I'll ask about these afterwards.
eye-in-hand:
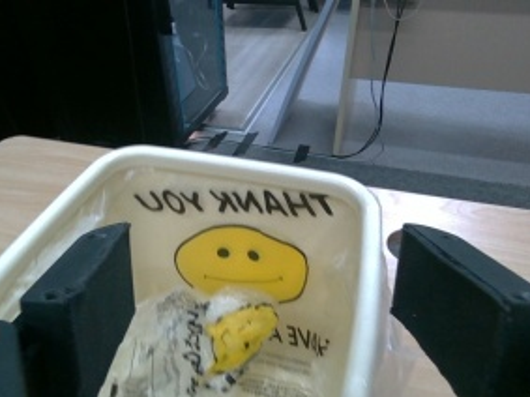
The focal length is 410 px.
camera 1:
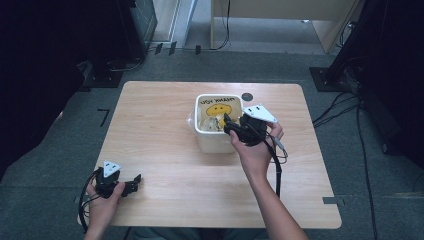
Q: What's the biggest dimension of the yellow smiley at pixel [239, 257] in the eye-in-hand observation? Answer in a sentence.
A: The maximum extent of the yellow smiley at pixel [239, 257] in the eye-in-hand observation is roughly 0.088 m.
